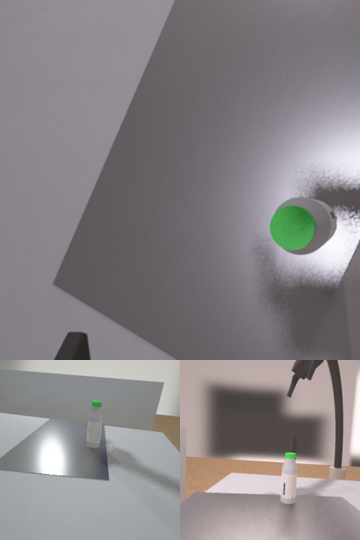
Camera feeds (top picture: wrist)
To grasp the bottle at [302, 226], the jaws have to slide right.
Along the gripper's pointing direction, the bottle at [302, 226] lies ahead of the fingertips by 7.1 inches.
